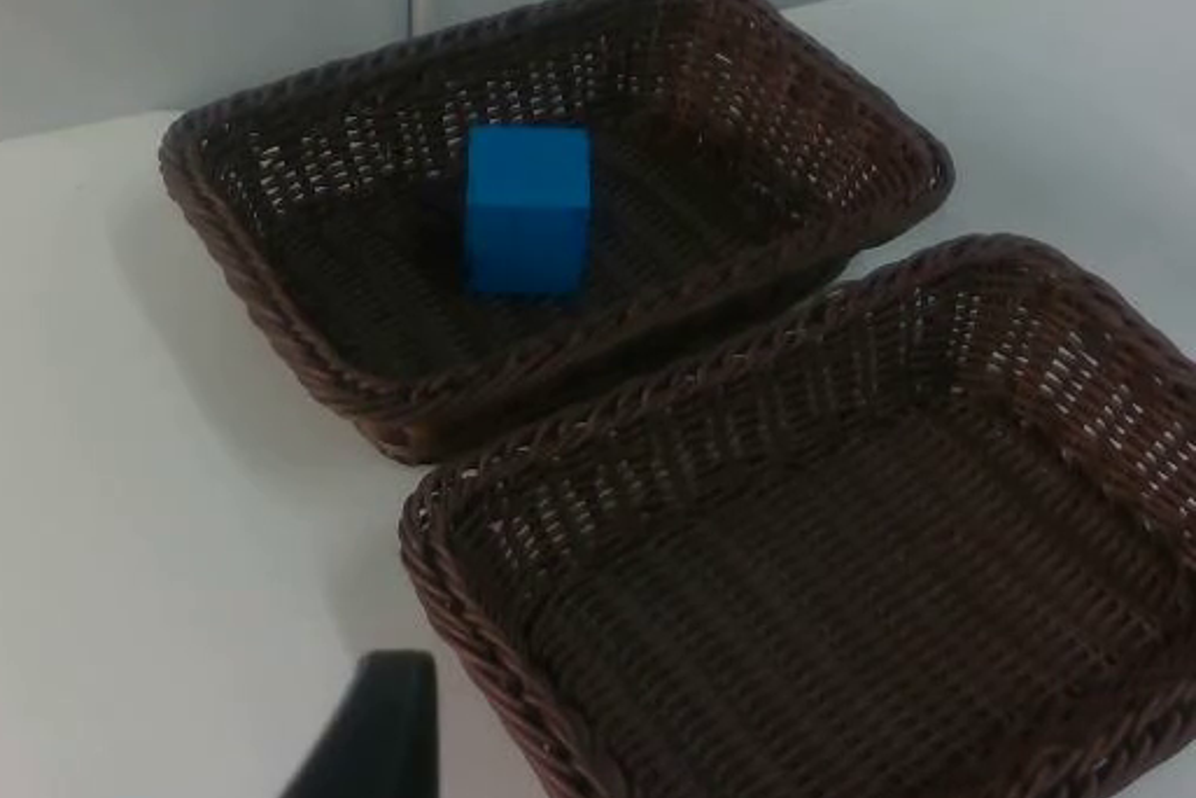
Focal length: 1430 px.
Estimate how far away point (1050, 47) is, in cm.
77.5
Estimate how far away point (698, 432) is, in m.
0.516
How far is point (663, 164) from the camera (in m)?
0.663
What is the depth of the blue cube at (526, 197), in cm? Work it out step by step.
Physical size ≈ 6.9 cm
Edge pixels: (526, 127), (526, 295)
Apparent size = 295 - 127 = 168 px
Depth = focal length × physical size / apparent size = 1430 × 6.9 / 168 = 58.7 cm
